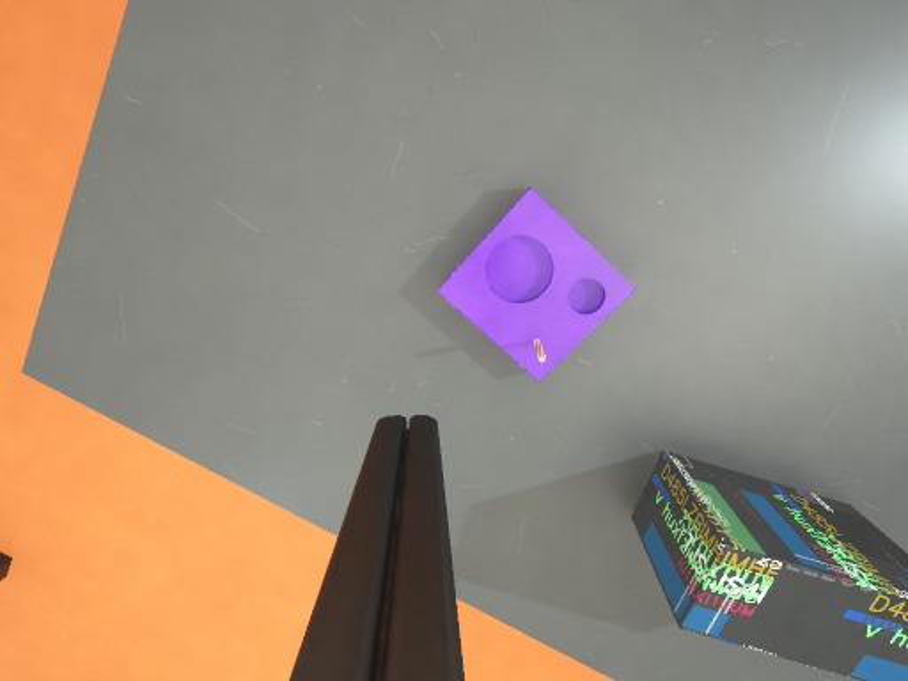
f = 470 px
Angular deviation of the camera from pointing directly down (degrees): 17 degrees
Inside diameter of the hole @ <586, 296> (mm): 23 mm
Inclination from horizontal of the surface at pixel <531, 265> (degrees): 0 degrees
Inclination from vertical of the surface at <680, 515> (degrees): 0 degrees
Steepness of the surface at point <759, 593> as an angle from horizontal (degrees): 0 degrees
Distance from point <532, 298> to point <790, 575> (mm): 207 mm
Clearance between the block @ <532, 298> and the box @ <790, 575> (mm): 109 mm
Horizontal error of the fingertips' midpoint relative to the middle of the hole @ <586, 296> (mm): 78 mm
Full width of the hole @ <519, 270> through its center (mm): 43 mm
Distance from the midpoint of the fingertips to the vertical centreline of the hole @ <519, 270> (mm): 33 mm
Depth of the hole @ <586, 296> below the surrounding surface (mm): 8 mm
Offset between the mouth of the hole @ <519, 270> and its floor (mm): 7 mm
